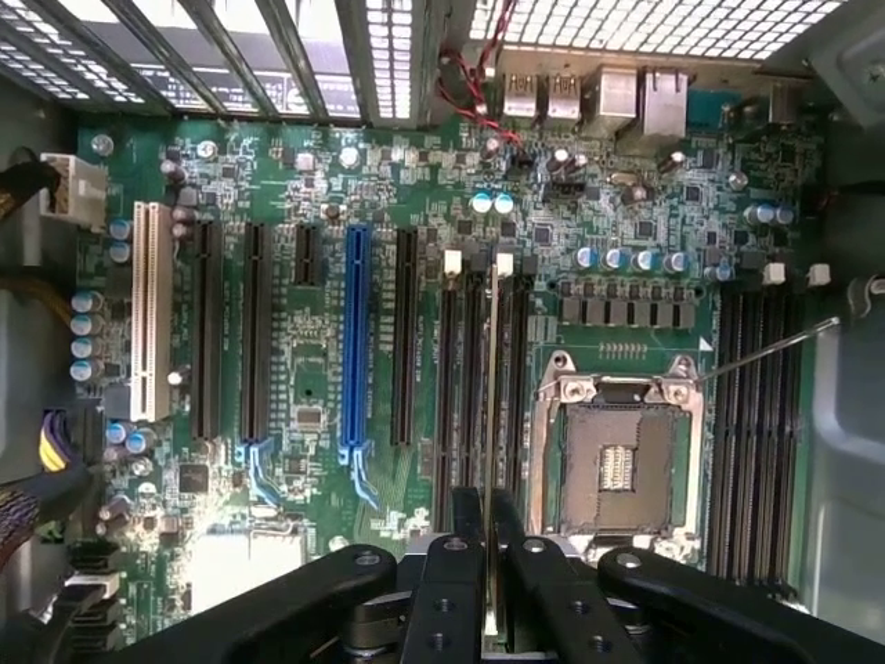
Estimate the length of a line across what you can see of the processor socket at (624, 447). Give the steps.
Real size ~ 7.8 cm
Endpoints: (530, 442), (700, 452)
Apparent size = sqrt((700 - 530)**2 + (452 - 442)**2) = 170 px
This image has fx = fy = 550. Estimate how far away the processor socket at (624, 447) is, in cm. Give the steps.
Distance from the camera = focal length * real size / apparent size = 550 * 7.8 / 170 = 25.2 cm
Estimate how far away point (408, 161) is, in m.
0.230
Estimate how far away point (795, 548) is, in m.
0.246
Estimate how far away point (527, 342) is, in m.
0.236
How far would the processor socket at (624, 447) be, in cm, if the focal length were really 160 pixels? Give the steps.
Distance from the camera = focal length * real size / apparent size = 160 * 7.8 / 170 = 7.3 cm
